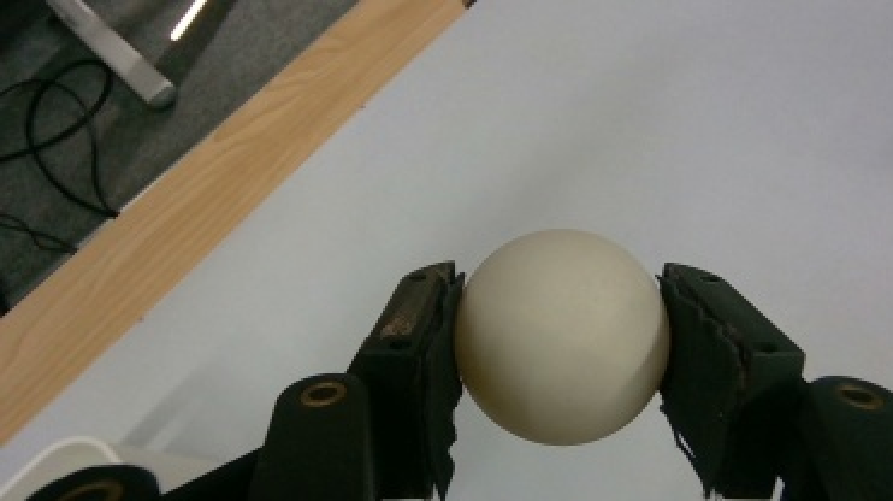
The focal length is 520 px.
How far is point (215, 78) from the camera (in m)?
1.244
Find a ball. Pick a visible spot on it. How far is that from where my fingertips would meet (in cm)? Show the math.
Where the fingertips would meet: at (554, 324), depth ≈ 11.4 cm
Ball: at (562, 331), depth ≈ 8.7 cm
Forward = object depth - fingertip depth = 8.7 - 11.4 = -2.7 cm
Right of the fingertips ≈ -0.1 cm
Down from the fingertips ≈ -0.1 cm
Distance = √(forward² + right² + down²) = √((-2.7)² + (-0.1)² + (-0.1)²) = 2.7 cm
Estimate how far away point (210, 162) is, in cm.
38.9
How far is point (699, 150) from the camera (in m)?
0.334
